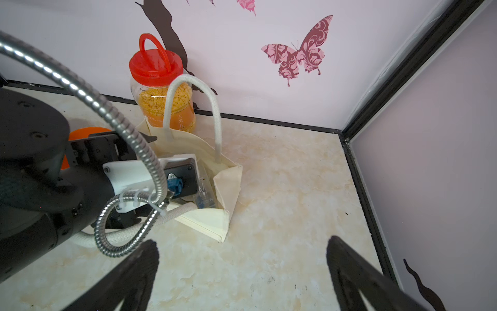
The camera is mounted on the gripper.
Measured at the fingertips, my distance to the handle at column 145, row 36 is 41.6 centimetres.
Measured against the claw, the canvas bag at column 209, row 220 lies left.
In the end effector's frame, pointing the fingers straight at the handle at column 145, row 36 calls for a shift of 19.8 centimetres left and 12.2 centimetres up.
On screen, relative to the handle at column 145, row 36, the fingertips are lower.
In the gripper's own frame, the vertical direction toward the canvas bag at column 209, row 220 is down.
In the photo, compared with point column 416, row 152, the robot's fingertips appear lower.
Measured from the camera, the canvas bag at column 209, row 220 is 33.4 centimetres away.
